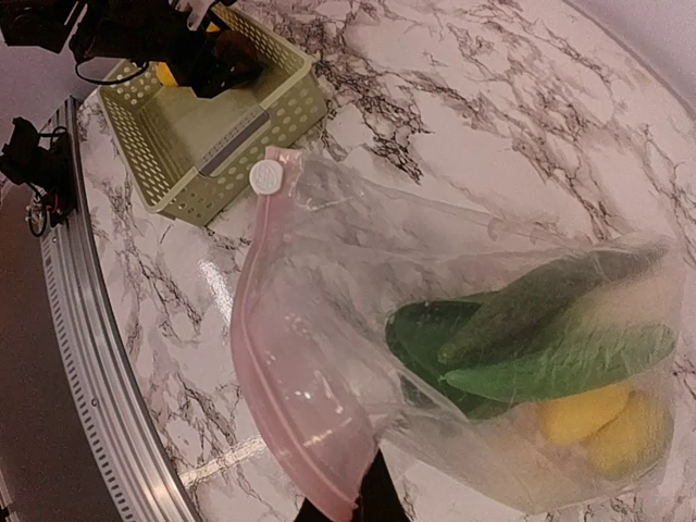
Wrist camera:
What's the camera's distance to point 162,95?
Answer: I'd say 480 mm.
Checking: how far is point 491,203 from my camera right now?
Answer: That's 318 mm.
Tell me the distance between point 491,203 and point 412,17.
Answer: Best guess: 263 mm.
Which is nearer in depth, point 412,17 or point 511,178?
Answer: Should be point 511,178.
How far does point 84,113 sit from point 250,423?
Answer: I get 627 mm.
